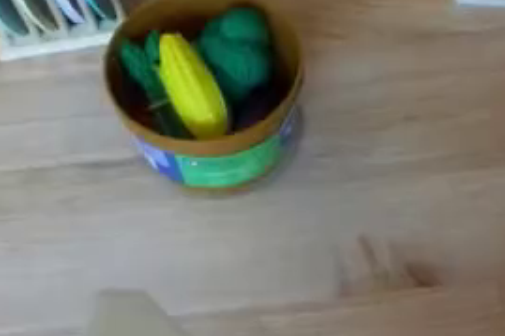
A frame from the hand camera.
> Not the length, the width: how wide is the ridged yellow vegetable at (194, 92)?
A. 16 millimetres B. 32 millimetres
B. 32 millimetres
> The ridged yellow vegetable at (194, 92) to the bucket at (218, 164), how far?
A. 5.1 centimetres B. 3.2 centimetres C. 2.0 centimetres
A. 5.1 centimetres
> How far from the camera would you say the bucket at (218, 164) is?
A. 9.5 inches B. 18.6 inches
B. 18.6 inches
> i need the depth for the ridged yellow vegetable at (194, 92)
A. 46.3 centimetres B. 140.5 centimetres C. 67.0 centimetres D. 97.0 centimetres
A. 46.3 centimetres
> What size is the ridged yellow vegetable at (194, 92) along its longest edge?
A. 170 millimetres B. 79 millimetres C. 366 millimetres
B. 79 millimetres
